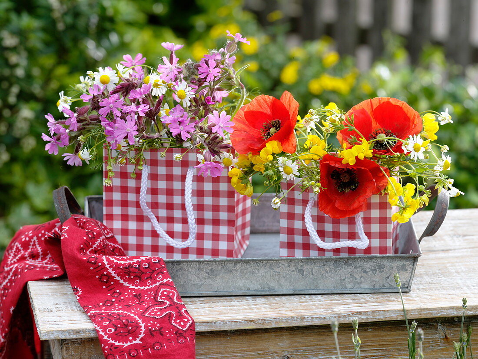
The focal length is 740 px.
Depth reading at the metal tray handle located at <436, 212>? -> Approximately 72.1 cm
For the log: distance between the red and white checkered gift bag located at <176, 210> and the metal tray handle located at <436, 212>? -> Approximately 25.5 cm
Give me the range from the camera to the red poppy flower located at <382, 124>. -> Approximately 68.5 cm
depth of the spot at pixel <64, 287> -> Approximately 72.5 cm
